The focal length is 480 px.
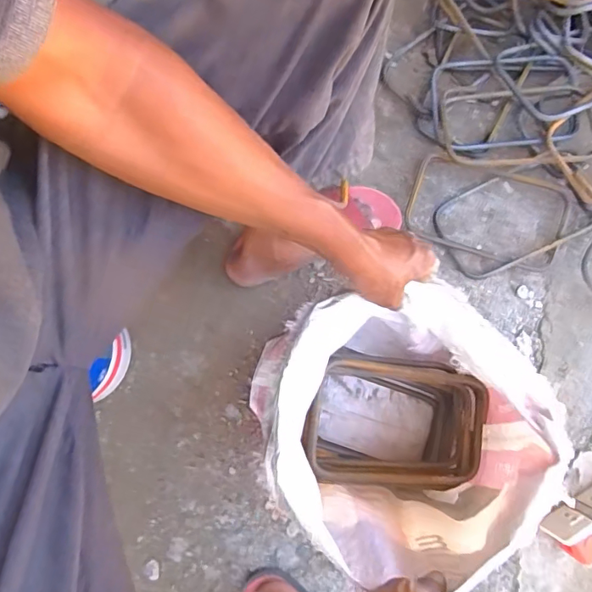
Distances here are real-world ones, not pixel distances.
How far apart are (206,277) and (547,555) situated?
65.4 cm

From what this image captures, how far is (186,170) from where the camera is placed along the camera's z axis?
31.9 cm

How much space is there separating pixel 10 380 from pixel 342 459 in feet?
1.459

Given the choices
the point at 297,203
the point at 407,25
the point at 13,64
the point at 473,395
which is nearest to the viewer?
the point at 13,64

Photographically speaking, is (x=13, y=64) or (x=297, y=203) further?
(x=297, y=203)

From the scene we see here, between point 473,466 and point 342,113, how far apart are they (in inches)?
19.73

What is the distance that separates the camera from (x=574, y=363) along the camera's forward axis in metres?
0.788

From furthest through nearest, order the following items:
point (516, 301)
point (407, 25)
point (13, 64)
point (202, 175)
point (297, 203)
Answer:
1. point (407, 25)
2. point (516, 301)
3. point (297, 203)
4. point (202, 175)
5. point (13, 64)

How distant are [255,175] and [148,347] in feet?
1.523

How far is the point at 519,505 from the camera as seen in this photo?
42.4 cm

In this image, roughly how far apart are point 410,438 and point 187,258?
0.444 m

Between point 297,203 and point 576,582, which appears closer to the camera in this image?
point 297,203

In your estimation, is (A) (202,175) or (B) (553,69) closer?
(A) (202,175)

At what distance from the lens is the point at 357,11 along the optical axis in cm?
31.1

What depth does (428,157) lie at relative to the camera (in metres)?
0.822

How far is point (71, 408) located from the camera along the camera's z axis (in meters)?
0.369

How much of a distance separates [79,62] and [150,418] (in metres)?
0.576

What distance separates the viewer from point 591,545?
2.188 ft

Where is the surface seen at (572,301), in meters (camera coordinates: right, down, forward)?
(0.458, 0.009, 0.807)

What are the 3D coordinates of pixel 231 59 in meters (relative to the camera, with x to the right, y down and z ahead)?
(-0.044, -0.163, 0.328)

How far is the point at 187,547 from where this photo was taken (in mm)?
705

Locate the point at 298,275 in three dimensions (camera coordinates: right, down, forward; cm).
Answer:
(0.3, -3.4, 78.3)

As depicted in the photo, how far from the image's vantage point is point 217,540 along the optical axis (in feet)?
2.325
